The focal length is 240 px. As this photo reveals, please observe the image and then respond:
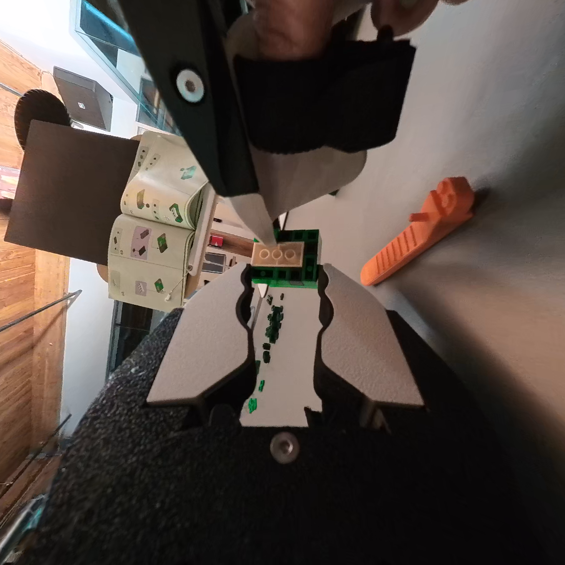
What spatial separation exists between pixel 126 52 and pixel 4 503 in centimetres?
634.8

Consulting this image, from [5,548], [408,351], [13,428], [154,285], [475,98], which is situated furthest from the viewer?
[13,428]

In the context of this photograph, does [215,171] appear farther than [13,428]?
No

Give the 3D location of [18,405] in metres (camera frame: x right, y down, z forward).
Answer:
(-4.126, 1.919, 3.712)

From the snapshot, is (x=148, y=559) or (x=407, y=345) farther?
(x=407, y=345)

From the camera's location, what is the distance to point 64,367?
3.997 metres

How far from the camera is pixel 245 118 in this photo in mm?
71

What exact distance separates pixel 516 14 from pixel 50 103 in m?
2.013

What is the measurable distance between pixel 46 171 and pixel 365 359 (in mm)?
772

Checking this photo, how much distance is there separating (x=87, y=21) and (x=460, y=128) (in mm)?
4135

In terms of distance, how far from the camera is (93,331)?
3937 mm

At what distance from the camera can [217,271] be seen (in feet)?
9.971

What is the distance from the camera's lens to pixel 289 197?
10.2cm

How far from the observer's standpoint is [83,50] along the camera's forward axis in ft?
7.069

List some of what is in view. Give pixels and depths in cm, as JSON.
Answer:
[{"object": "assembly", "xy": [308, 263], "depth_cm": 13.6}, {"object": "open instruction booklet", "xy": [153, 229], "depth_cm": 49.7}, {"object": "orange brick separator", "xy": [418, 235], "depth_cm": 11.0}]

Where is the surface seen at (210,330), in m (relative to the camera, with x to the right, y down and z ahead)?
(-0.025, 0.017, 0.083)

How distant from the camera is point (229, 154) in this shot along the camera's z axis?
7.6 cm

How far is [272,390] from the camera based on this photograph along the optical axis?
0.308m
